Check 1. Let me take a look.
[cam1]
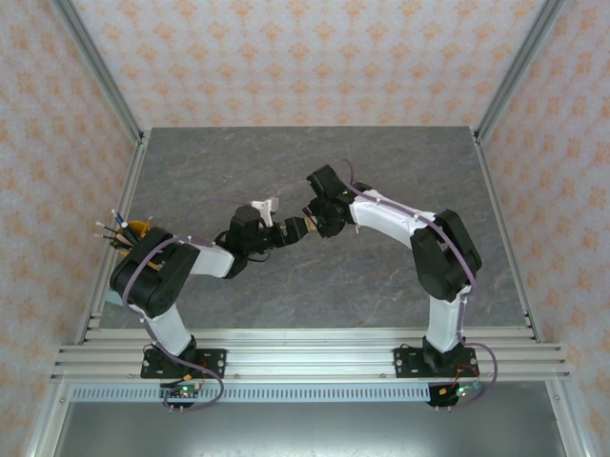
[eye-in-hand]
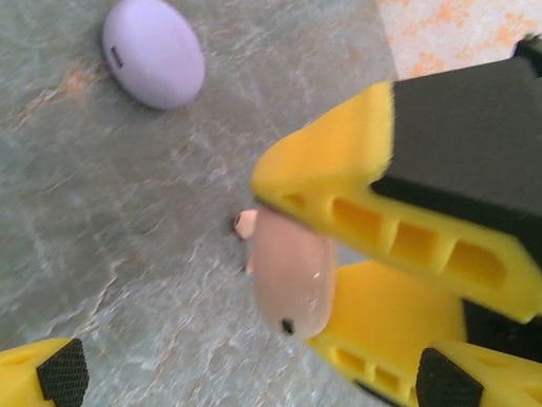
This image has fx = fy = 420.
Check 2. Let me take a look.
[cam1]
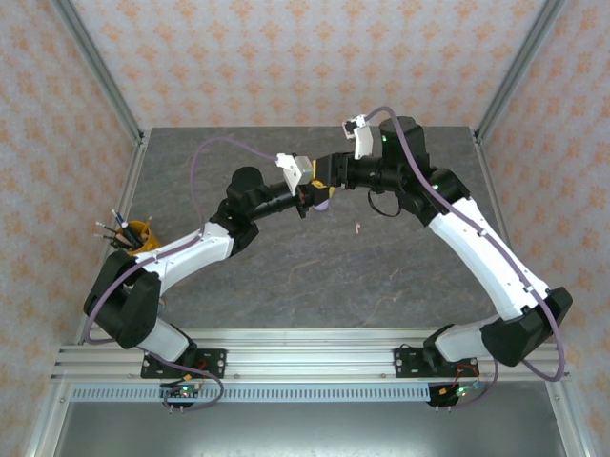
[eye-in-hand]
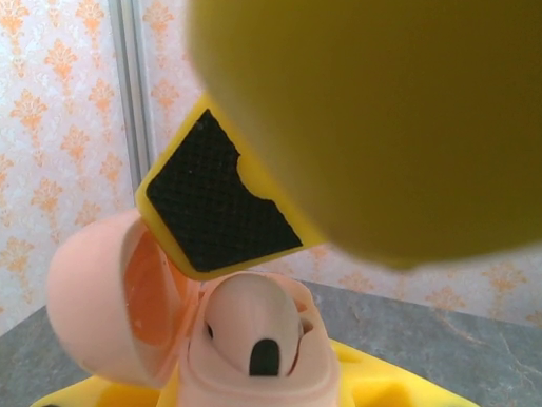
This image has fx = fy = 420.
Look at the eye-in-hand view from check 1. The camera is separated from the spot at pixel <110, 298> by 144 mm.
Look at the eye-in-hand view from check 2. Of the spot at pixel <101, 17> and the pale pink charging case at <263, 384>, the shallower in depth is the pale pink charging case at <263, 384>.
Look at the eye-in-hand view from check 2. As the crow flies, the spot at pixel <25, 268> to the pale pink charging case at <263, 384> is 630 mm.
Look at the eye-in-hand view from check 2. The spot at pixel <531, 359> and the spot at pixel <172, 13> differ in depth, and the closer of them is the spot at pixel <531, 359>.
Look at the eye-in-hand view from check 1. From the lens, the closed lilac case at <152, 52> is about 167 mm away.
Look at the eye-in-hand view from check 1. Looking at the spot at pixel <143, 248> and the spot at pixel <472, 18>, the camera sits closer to the spot at pixel <143, 248>.
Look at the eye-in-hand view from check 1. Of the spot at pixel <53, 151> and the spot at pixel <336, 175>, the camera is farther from the spot at pixel <53, 151>.
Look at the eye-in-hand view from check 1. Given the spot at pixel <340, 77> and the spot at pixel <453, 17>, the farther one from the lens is the spot at pixel <453, 17>.
